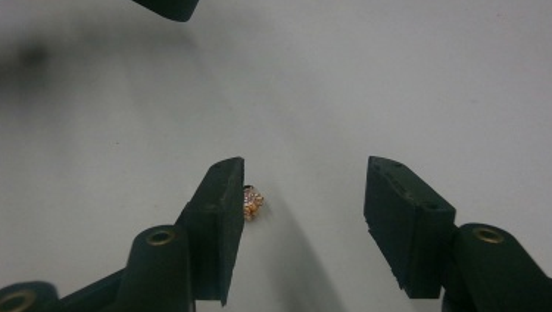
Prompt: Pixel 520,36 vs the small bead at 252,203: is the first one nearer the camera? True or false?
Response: false

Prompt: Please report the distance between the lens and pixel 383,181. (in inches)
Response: The depth is 3.4 inches.

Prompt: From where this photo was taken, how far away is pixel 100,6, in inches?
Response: Pixel 100,6 sits about 10.0 inches away.

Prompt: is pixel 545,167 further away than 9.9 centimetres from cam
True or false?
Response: true

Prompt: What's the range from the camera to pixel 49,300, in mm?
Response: Maybe 54 millimetres.

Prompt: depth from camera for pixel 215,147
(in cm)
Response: Maybe 17.1 centimetres.

